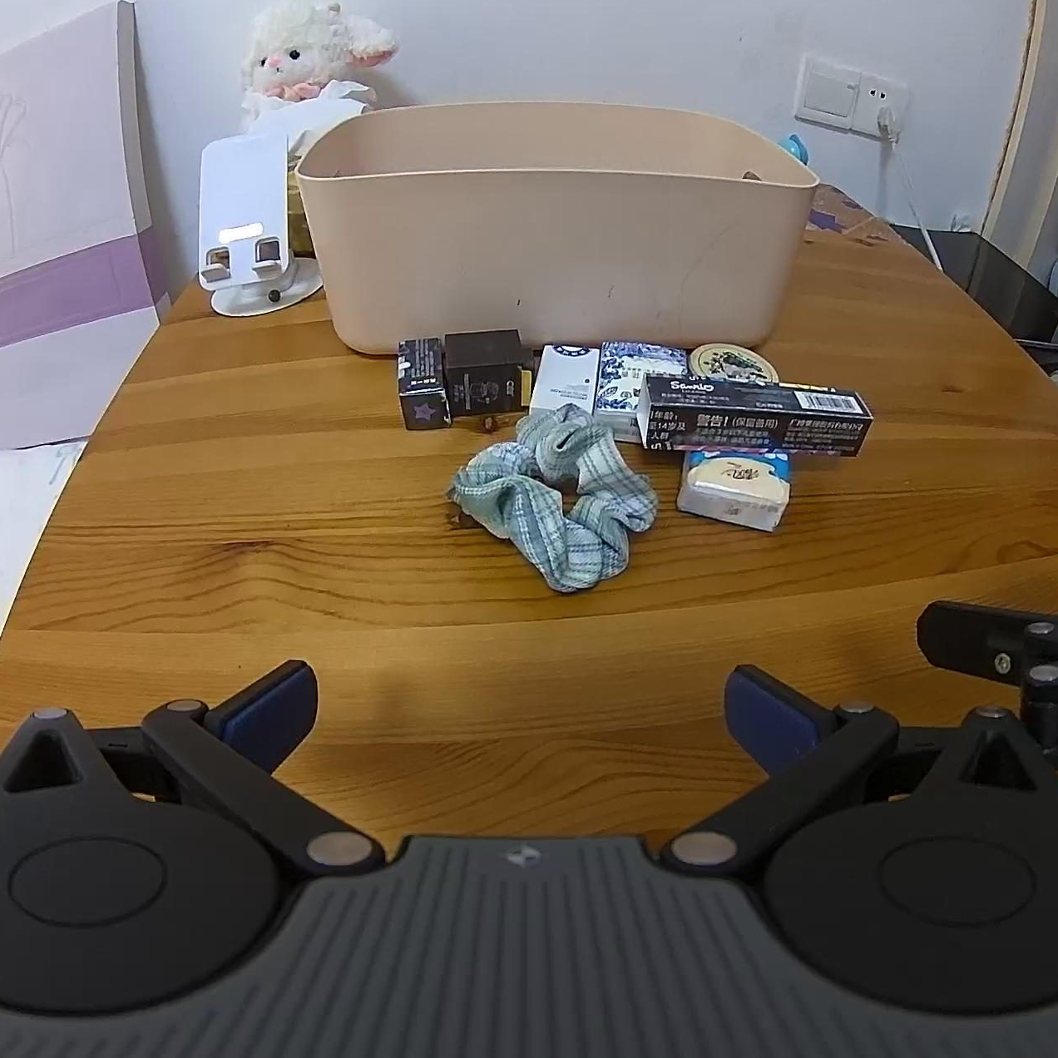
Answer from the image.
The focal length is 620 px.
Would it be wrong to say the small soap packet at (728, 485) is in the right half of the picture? no
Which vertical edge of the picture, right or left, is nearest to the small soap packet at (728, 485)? right
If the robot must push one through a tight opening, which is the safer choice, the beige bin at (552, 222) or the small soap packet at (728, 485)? the small soap packet
